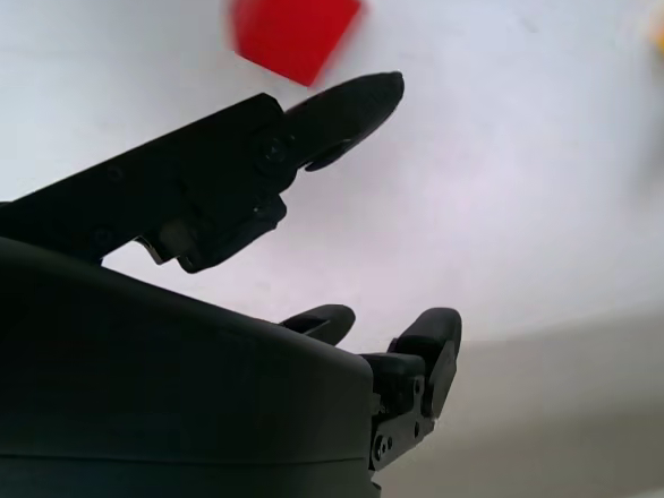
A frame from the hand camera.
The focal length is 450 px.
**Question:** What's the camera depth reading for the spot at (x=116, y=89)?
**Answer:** 26.8cm or so.

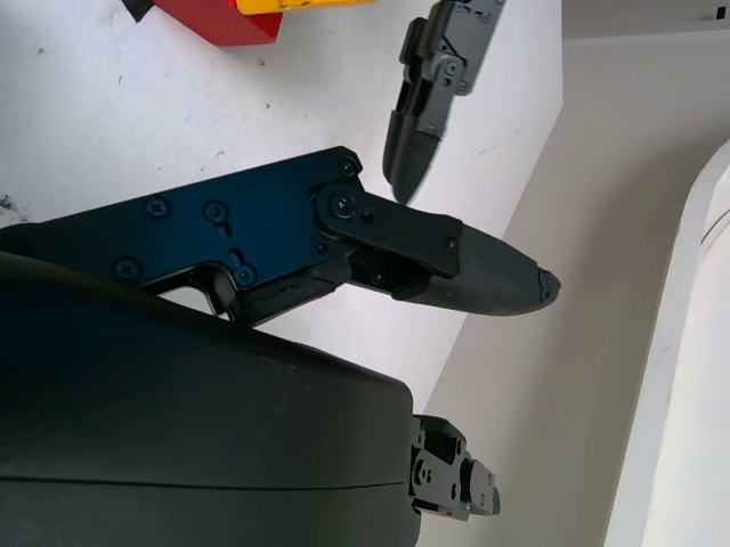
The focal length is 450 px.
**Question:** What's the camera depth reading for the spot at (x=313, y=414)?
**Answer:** 7.3cm or so.

